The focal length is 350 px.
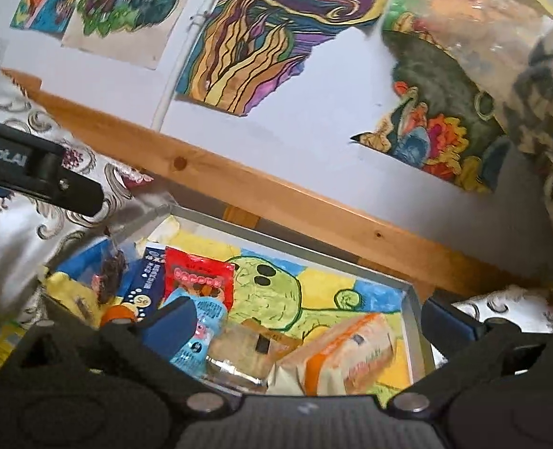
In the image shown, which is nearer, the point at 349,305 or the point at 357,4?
the point at 349,305

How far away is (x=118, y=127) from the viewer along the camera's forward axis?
481 mm

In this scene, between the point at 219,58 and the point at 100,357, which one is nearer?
the point at 100,357

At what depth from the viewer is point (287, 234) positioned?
1.535 feet

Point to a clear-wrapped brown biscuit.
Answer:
(242,353)

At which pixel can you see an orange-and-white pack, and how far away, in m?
(344, 353), 0.238 m

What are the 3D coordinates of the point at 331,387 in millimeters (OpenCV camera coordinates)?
(35, 109, 215)

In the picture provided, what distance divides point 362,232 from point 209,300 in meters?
0.226

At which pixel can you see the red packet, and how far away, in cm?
(199, 279), 36.4 cm

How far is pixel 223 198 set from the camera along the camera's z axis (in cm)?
47.3

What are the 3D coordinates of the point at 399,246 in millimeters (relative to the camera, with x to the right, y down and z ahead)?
(161, 30, 444)

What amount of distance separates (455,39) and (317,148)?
0.829 ft

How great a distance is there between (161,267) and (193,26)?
390mm

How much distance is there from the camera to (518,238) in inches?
18.68

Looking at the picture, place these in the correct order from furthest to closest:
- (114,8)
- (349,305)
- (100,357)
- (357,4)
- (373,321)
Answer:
(114,8) → (357,4) → (349,305) → (373,321) → (100,357)

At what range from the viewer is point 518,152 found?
45.6cm

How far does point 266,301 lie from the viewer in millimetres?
391

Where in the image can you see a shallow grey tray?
[412,315]

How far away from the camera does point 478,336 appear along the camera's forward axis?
3.32 inches

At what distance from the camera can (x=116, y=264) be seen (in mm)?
337

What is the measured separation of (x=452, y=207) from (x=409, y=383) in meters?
0.296
